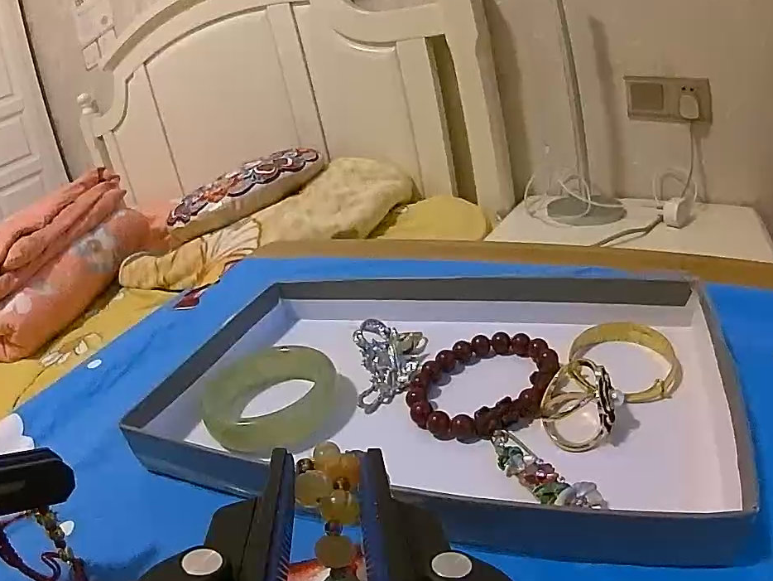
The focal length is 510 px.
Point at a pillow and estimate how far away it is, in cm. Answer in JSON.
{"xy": [265, 181], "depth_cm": 98.8}
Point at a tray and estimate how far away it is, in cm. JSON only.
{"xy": [674, 472], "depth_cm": 17.3}
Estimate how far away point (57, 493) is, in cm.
18.1
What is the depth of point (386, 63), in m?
0.99
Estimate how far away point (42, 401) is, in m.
0.36
